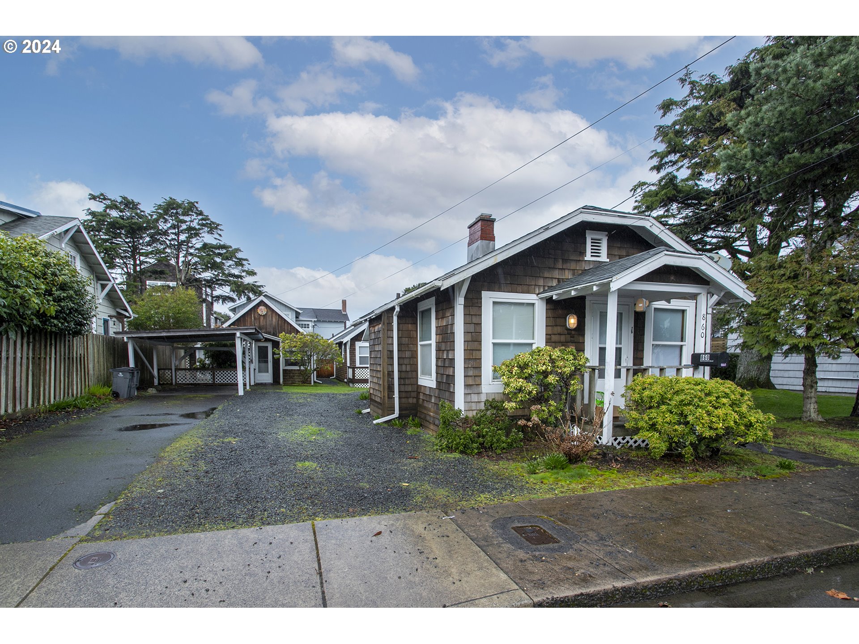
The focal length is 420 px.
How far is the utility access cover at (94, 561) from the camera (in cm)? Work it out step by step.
Endpoints: (72, 565), (115, 555)
Actual size: about 33.4 cm
Size in pixels = sqrt((115 - 72)^2 + (565 - 555)^2) = 44 px
Distance from the camera = focal length * actual size / size in pixels = 420 * 33.4 / 44 = 318.8 cm
